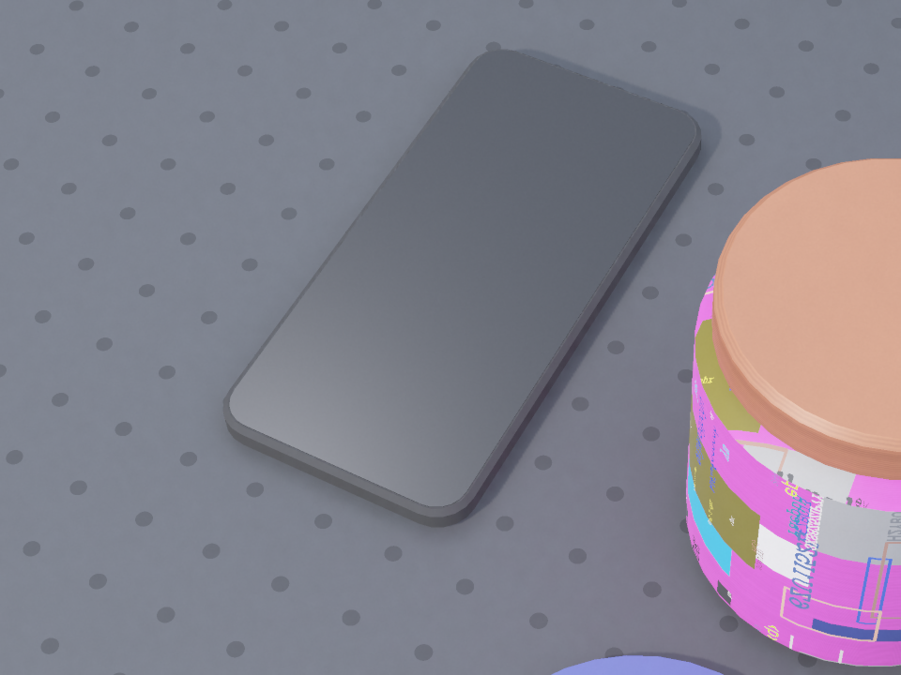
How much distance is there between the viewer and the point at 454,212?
2.008 feet

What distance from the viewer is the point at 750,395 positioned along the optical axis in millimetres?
469

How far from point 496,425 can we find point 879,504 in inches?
5.13

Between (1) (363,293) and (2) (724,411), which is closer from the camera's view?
(2) (724,411)

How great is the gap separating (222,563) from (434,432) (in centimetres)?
6.5

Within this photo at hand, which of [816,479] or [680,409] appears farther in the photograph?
[680,409]

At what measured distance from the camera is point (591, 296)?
1.940 ft

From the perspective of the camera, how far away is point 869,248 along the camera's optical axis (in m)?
0.484

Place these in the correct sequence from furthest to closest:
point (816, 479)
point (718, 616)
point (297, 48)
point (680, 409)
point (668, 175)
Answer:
point (297, 48)
point (668, 175)
point (680, 409)
point (718, 616)
point (816, 479)

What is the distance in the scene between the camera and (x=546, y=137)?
0.627 meters

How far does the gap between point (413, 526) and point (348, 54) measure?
0.562 feet

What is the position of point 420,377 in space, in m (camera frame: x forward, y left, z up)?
(0.579, 0.008, -0.011)

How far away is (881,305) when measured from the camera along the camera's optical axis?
47.4 centimetres

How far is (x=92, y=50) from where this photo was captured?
2.199 feet

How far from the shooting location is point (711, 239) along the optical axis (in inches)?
24.07

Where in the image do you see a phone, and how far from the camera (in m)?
(464, 287), 0.596 m

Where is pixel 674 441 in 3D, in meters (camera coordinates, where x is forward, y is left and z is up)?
(0.572, -0.059, -0.027)

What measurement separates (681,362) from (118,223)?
0.169 m
